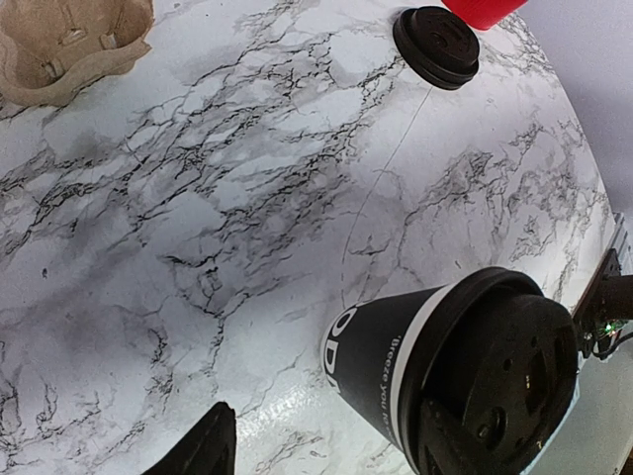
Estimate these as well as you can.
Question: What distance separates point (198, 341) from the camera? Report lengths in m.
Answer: 0.170 m

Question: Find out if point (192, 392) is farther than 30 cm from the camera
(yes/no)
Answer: No

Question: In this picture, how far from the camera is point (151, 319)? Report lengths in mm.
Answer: 162 mm

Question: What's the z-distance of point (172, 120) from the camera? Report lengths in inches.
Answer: 7.0 in

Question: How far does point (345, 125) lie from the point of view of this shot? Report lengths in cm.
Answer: 22.3 cm

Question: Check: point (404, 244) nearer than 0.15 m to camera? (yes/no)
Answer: No

